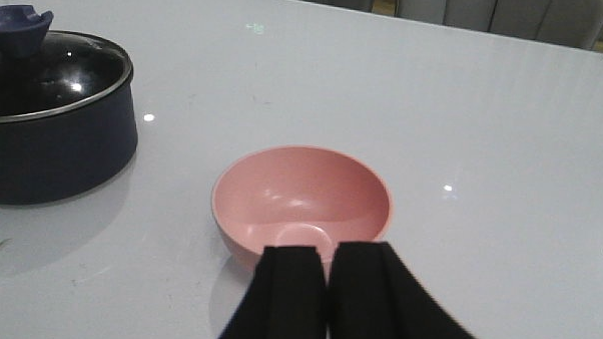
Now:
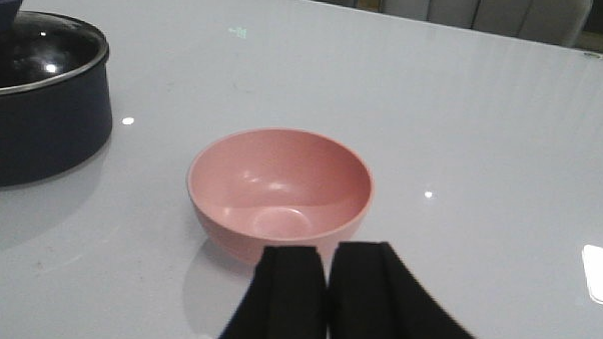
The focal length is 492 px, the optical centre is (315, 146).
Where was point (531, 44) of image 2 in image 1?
[550, 47]
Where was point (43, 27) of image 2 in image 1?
[69, 48]
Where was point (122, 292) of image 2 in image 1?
[151, 310]
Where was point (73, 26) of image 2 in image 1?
[97, 46]
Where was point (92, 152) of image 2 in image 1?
[118, 169]
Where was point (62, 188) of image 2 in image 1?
[91, 204]
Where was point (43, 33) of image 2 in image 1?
[69, 54]
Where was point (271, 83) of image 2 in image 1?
[290, 94]
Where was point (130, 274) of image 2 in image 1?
[158, 291]
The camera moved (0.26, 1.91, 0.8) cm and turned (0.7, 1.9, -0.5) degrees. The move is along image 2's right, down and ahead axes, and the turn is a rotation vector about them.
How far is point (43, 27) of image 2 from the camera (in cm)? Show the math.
In image 1: (69, 48)
Lens distortion: small
With the camera's turn undone = (69, 48) rotated by (-0.7, -1.9, 0.5) degrees = (50, 50)
Shift in y = 50 - 27 = 23 px
Pixels from centre = 50 - 146 = -96 px
Depth = (focal length * move down - pixels from centre * move ahead) / shift = (492 * 1.91 - (-96) * 0.8) / 23 = (939.72 - (-76.8)) / 23 = 1016.52 / 23 = 44.2 cm
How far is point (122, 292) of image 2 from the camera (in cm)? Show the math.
In image 1: (151, 310)
Lens distortion: small
With the camera's turn undone = (151, 310) rotated by (-0.7, -1.9, 0.5) degrees = (130, 317)
Shift in y = 317 - 292 = 25 px
Pixels from centre = 317 - 146 = 171 px
Depth = (focal length * move down - pixels from centre * move ahead) / shift = (492 * 1.91 - 171 * 0.8) / 25 = (939.72 - 136.8) / 25 = 802.92 / 25 = 32.1 cm
